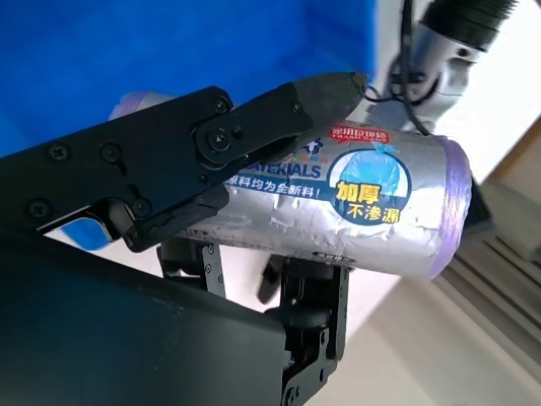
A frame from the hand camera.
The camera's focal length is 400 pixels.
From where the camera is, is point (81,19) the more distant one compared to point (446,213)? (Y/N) Y
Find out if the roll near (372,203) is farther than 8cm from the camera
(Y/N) Y
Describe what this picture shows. A black robotic gripper holds a wrapped roll of trash bags with a printed label, with a bright blue surface and part of another mechanical device in the background.
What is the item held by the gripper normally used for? Lining bins to hold rubbish
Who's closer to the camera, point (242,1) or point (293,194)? point (293,194)
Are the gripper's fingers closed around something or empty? They are closed around a wrapped roll.
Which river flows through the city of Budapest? The Danube
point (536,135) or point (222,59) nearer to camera point (222,59)
